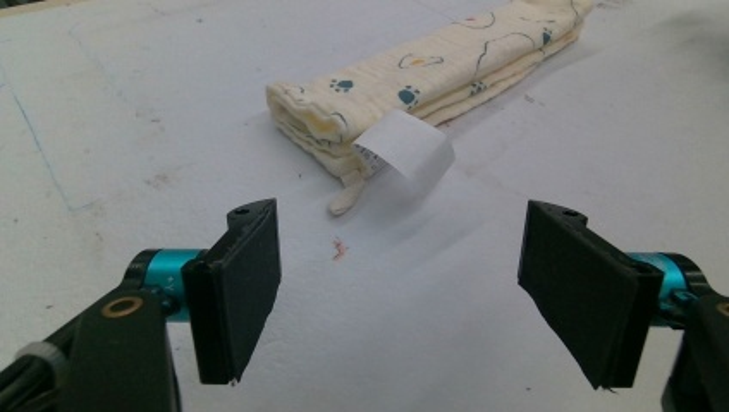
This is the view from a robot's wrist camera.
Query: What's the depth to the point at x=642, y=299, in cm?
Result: 6.6
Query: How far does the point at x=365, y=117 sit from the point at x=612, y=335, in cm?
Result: 15.5
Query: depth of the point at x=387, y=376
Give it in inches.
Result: 5.6
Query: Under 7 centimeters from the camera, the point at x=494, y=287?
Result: no
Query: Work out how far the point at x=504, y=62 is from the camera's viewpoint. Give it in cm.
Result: 26.3
